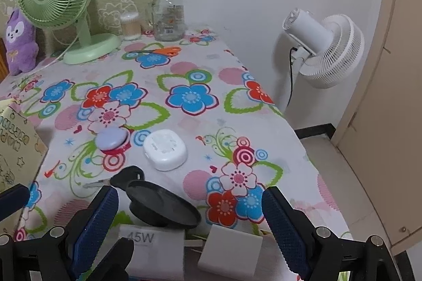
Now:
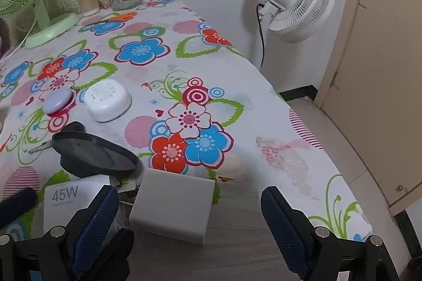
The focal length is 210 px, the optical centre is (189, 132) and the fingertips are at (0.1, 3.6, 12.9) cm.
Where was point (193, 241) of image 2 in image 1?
[241, 279]
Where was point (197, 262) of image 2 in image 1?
out of view
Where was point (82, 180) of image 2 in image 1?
[155, 229]
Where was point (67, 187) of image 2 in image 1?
[142, 232]
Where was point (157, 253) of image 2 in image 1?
out of view
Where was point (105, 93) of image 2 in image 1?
[166, 146]
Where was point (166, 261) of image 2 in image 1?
out of view
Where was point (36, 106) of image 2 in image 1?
[87, 138]
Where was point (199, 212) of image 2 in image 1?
[250, 260]
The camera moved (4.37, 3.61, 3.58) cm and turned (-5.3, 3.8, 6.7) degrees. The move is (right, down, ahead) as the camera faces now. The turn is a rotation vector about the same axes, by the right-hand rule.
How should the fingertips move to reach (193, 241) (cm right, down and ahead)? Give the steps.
Match in image 1: (241, 279)
Lens distortion: too large to triangulate
Depth by eye ≈ 11.2 cm
Right of the camera ≈ 0.3 cm
Down from the camera ≈ 6.4 cm
From the fingertips = (right, down, depth) − fingertips = (0.3, 6.4, 11.2) − (0.1, 3.6, 12.9) = (0.2, 2.8, -1.7) cm
Would closing now pinch that exact spot? no
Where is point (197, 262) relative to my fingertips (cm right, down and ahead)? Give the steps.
Match in image 1: out of view, so can't triangulate
Depth by eye ≈ 11.5 cm
Right of the camera ≈ 0.5 cm
Down from the camera ≈ 8.2 cm
From the fingertips = (right, down, depth) − fingertips = (0.5, 8.2, 11.5) − (0.1, 3.6, 12.9) = (0.4, 4.6, -1.4) cm
Would closing now pinch that exact spot? no
